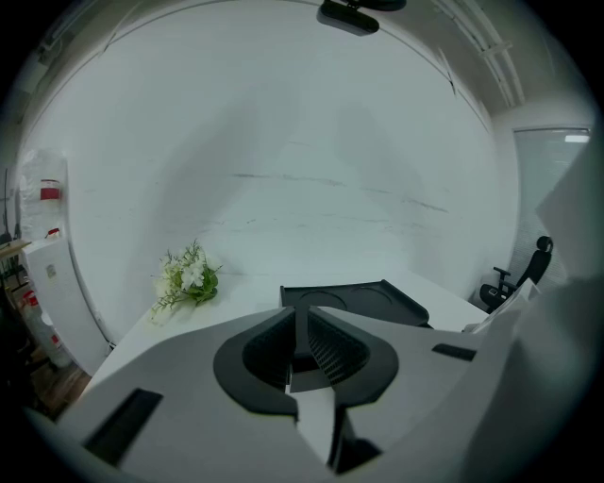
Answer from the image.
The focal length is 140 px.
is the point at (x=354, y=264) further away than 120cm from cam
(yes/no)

No.

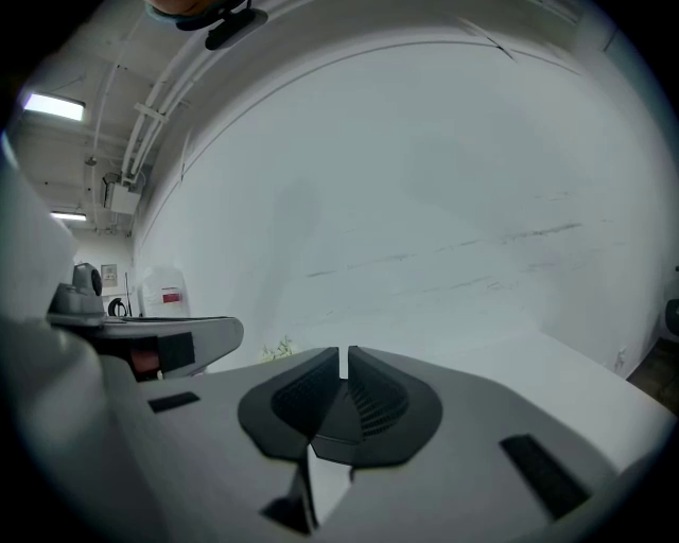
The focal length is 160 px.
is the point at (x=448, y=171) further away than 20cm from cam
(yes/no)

Yes.

